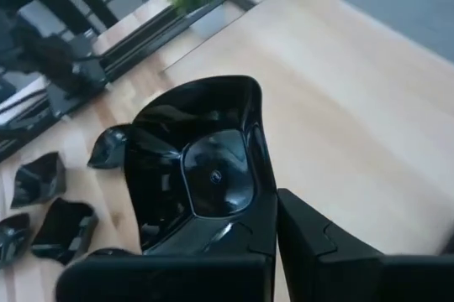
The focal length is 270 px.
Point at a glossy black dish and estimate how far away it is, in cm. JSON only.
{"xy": [61, 240], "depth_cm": 39.4}
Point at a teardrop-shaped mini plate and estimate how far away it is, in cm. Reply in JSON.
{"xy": [39, 179], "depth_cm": 46.2}
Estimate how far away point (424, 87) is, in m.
0.216
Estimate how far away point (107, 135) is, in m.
0.457
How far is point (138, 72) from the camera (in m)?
0.555
